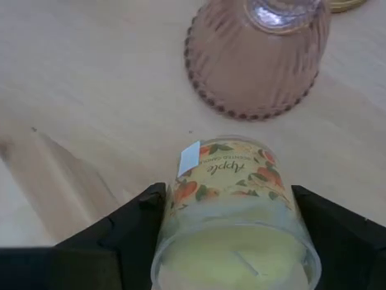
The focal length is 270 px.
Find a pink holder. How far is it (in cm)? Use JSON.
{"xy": [258, 54], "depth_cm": 11.3}
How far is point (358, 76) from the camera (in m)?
0.14
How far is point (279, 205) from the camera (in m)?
0.08
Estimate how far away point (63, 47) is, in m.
0.14
